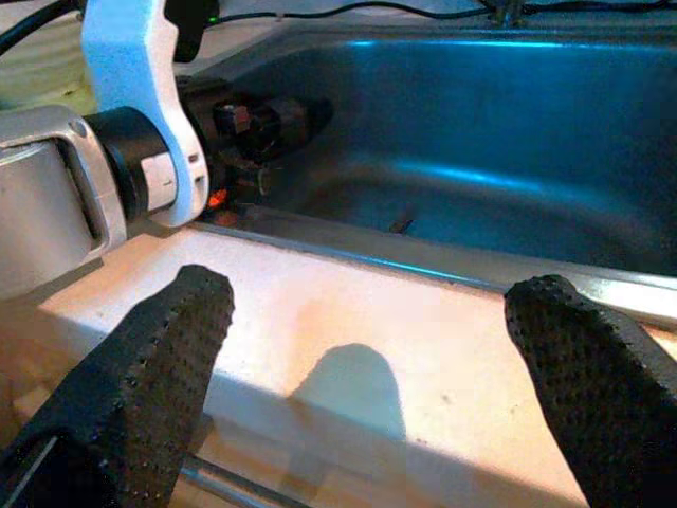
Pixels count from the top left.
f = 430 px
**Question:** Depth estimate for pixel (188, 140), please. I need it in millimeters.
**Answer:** 183mm.

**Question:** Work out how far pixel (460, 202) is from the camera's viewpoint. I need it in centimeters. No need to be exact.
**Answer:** 51cm.

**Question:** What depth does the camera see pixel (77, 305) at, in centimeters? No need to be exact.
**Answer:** 19cm.

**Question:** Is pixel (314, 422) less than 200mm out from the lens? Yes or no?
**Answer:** Yes.

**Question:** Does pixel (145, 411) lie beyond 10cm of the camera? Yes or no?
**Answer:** No.

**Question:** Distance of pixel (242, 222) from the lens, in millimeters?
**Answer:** 214mm.

